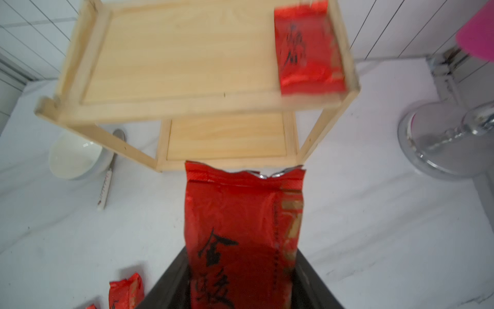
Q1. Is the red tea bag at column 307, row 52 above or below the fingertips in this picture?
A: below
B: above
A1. B: above

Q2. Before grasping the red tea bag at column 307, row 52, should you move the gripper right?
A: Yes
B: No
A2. A: Yes

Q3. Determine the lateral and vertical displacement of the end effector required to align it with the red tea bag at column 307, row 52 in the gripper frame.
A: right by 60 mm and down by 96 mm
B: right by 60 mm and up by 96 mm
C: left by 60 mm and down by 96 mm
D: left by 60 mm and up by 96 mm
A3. B: right by 60 mm and up by 96 mm

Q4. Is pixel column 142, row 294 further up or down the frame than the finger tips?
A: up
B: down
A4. B: down

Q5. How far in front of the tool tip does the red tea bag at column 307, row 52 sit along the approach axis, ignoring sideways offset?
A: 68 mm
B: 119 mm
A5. B: 119 mm

